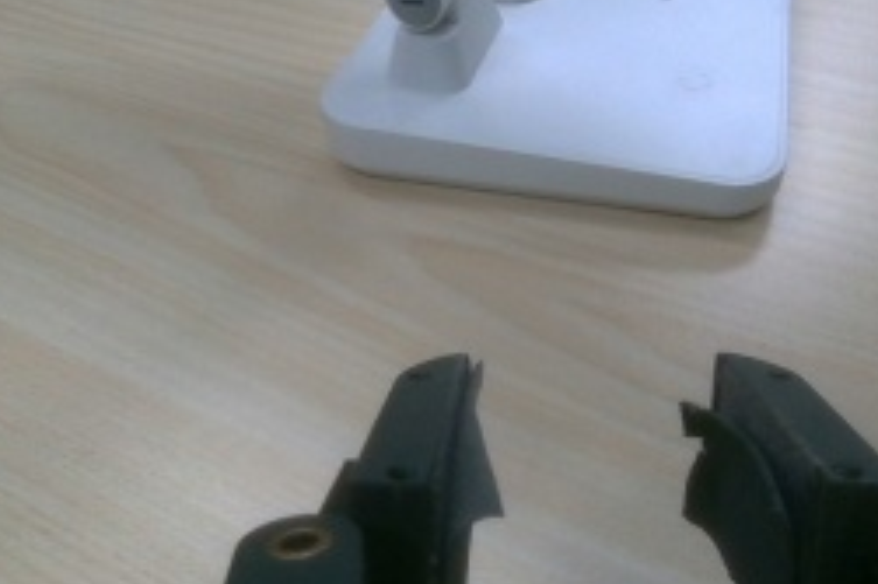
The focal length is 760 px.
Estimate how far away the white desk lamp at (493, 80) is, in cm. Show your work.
Real size ~ 12.5 cm
Opposite edges: (334, 80), (788, 80)
Apparent size = 788 - 334 = 454 px
Depth = focal length * real size / apparent size = 760 * 12.5 / 454 = 20.9 cm
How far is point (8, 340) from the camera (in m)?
0.17
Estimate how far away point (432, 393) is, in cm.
8.9
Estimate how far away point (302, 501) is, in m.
0.14
